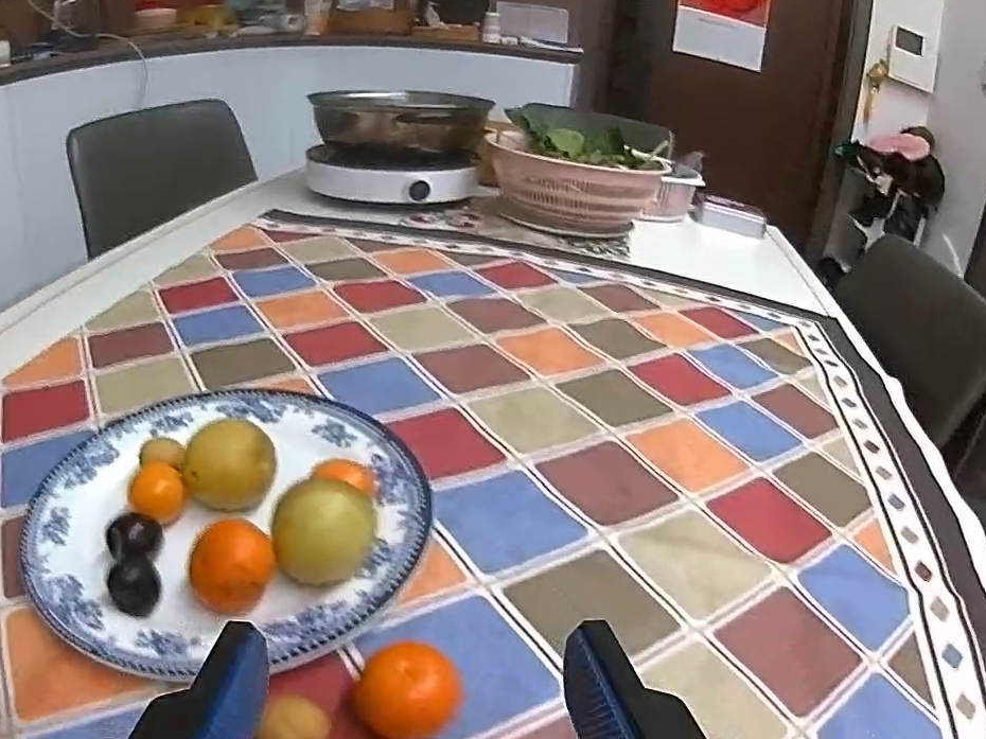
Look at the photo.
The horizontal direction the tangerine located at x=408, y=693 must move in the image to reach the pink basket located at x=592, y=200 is right.
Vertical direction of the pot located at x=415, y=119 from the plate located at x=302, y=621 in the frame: up
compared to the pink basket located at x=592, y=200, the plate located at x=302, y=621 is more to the left in this shot.
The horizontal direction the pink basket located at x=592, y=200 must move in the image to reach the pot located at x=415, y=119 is left.
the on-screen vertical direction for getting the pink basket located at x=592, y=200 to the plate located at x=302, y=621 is down
